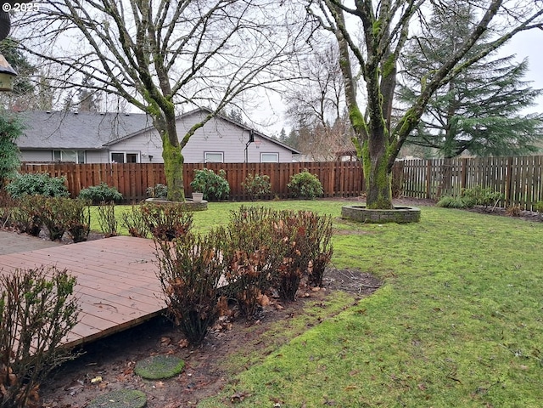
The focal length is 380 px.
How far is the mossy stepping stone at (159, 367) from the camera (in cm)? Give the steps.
Opposite edges: (133, 370), (184, 364)
Real span ≈ 32.9 cm
Apparent span = sqrt((184 - 133)^2 + (370 - 364)^2) = 51 px
Depth = focal length * real span / apparent span = 380 * 32.9 / 51 = 245.1 cm
